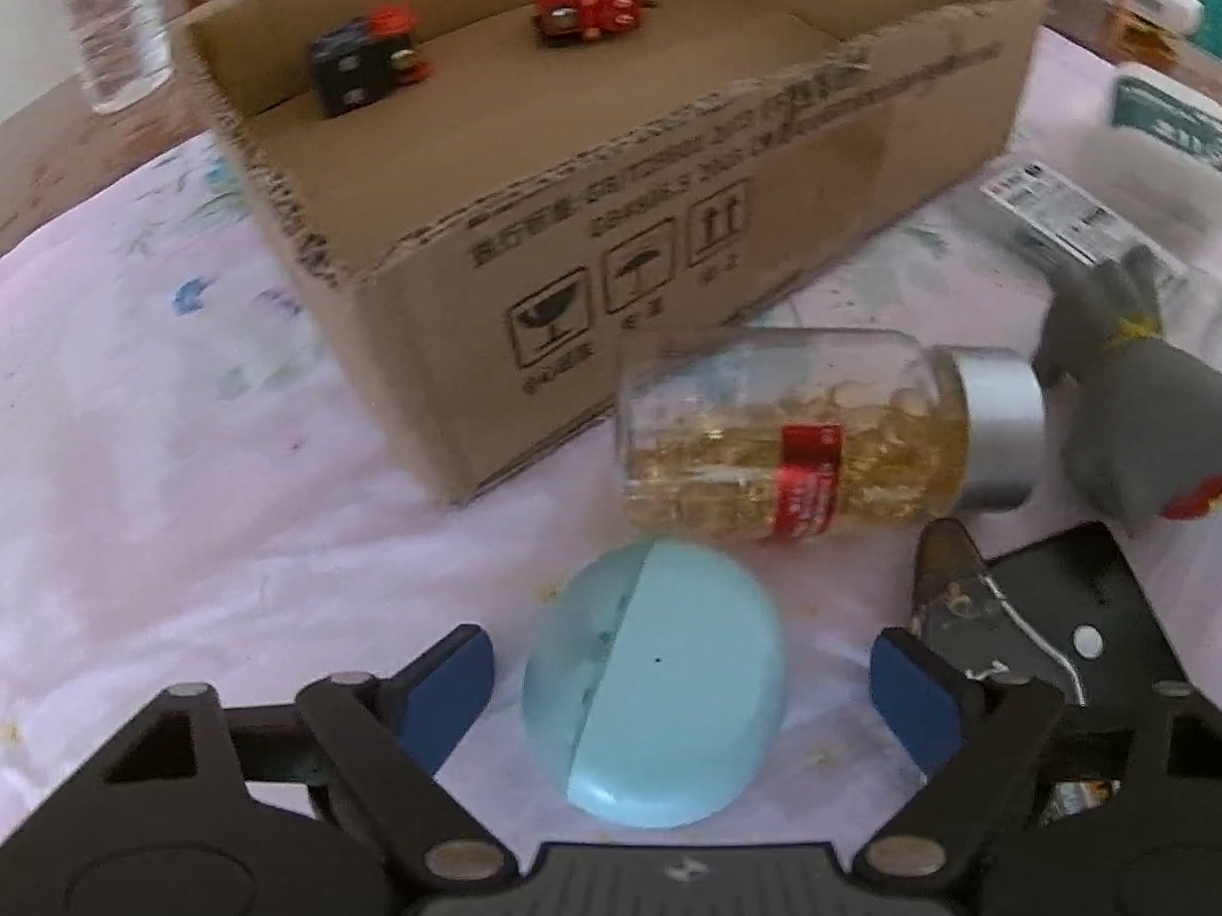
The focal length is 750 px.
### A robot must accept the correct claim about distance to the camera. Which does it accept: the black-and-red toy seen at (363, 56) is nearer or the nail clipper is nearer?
the nail clipper is nearer

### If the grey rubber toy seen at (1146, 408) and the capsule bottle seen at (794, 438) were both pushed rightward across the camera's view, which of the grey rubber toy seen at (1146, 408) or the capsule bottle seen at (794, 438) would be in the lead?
the grey rubber toy

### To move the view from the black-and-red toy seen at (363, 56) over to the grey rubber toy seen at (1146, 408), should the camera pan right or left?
right

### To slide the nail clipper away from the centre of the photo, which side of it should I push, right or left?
left

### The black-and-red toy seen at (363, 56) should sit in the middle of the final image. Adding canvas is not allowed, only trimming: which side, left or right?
right

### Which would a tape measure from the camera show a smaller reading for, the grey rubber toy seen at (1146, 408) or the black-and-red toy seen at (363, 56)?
the grey rubber toy

